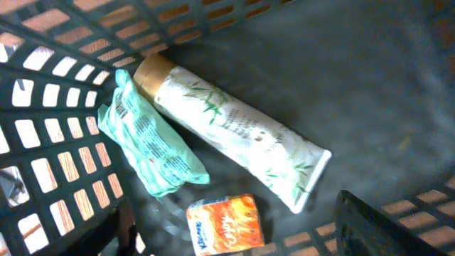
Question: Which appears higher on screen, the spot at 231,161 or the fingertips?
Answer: The spot at 231,161.

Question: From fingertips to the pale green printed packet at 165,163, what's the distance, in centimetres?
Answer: 13.1 centimetres.

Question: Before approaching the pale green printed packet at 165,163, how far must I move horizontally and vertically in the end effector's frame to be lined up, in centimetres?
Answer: 5.7 centimetres to the left; 5.1 centimetres down.

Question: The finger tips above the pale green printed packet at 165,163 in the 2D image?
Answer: No.

